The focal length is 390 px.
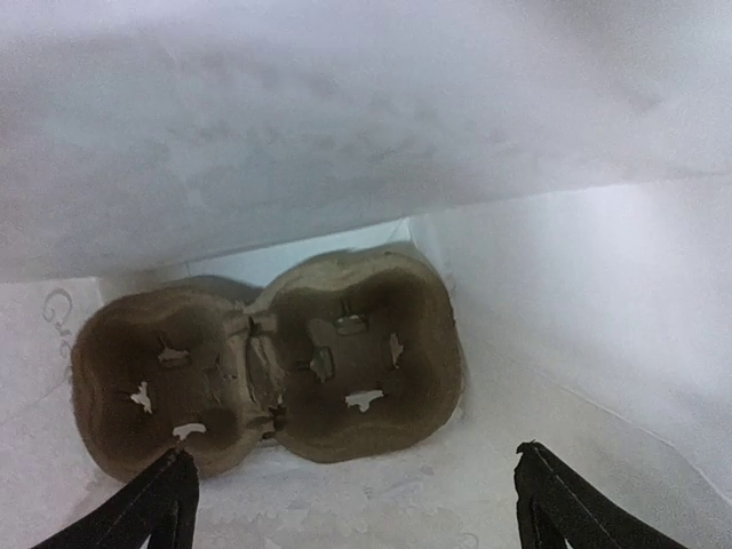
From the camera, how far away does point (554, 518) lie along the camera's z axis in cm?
7.0

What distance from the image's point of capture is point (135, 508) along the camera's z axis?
0.06 meters

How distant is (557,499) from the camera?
0.07 metres

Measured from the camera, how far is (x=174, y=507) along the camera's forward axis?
0.258 ft

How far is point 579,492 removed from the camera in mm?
66

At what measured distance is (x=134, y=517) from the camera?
0.201 ft

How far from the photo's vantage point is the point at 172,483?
7.9 cm

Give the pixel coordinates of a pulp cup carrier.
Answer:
(276, 366)
